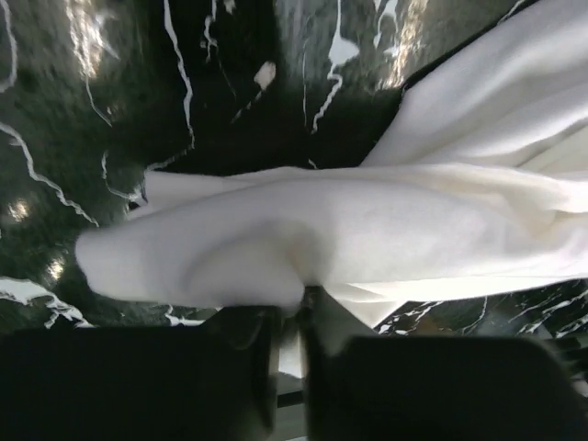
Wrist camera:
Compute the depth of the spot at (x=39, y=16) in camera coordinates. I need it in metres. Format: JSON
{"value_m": 0.074}
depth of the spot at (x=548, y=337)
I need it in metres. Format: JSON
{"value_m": 0.346}
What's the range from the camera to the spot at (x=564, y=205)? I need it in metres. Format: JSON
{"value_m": 0.131}
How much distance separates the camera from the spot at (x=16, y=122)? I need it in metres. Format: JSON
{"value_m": 0.088}
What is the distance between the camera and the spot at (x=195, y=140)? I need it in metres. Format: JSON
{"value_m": 0.103}
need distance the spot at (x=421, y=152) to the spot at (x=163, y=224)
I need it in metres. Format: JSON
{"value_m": 0.086}
